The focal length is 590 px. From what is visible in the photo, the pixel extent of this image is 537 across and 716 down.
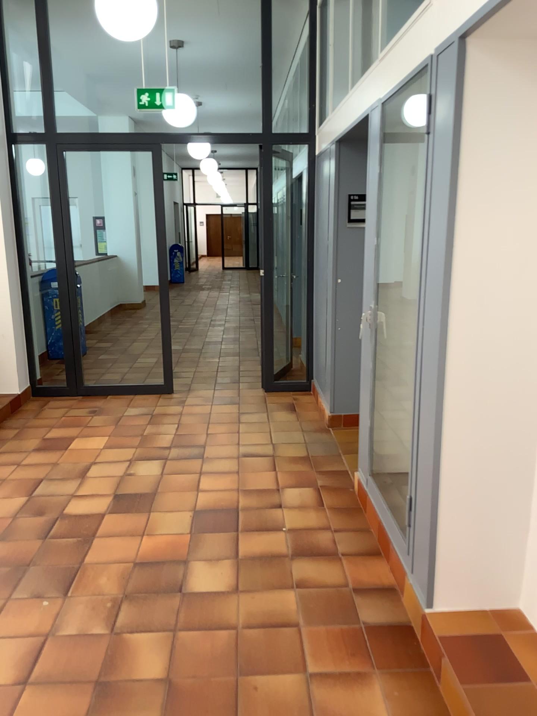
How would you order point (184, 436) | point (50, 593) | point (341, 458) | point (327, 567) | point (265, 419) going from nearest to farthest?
1. point (50, 593)
2. point (327, 567)
3. point (341, 458)
4. point (184, 436)
5. point (265, 419)

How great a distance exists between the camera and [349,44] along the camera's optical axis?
129 inches

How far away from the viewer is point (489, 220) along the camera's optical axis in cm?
202

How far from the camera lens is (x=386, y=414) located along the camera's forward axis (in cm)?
348

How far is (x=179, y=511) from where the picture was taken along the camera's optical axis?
331 centimetres

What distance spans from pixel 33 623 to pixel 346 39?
10.8 feet

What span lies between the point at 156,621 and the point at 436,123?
7.11 feet

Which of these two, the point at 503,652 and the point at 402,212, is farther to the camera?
the point at 402,212

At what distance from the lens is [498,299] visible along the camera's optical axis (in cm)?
208

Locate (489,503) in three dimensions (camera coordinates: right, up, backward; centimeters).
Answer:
(84, -58, -225)

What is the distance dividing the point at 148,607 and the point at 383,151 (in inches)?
98.9

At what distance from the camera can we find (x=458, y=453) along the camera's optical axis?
7.19 feet

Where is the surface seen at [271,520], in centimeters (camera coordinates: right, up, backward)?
(2, -92, -323)

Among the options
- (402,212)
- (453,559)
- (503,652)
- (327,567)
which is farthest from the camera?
(402,212)

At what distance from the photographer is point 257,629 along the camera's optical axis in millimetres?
2357

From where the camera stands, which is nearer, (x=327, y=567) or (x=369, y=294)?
(x=327, y=567)

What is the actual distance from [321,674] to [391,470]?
1.49 m

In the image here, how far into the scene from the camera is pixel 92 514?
3.28 m

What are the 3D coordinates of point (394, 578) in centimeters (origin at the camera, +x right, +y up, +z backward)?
(57, -103, -267)

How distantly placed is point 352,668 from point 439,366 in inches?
44.6

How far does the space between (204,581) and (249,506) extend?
2.46 feet

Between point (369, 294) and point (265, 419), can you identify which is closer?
point (369, 294)

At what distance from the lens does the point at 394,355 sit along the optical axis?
11.1ft
